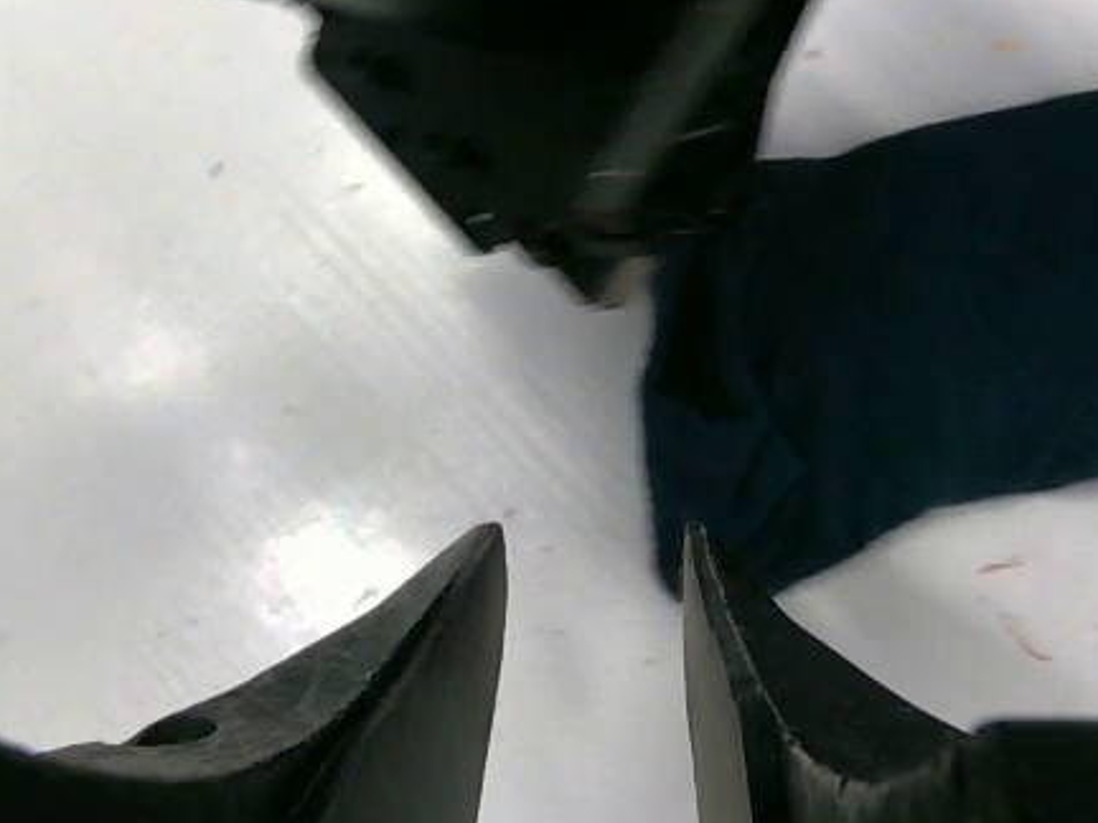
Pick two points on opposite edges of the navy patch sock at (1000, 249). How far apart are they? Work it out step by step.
Real size ≈ 8.1 cm
Endpoints: (961, 123), (1071, 480)
Size in the image = √((1071 - 961)² + (480 - 123)²) = 374 px
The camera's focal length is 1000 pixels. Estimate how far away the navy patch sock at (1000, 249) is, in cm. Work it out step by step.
Distance = focal length · real size / size in the image = 1000 · 8.1 / 374 = 21.7 cm
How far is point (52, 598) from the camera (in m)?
0.22
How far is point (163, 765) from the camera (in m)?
0.06
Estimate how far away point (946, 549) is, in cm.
21.5
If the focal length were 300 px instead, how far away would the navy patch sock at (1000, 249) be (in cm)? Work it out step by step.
Distance = focal length · real size / size in the image = 300 · 8.1 / 374 = 6.5 cm
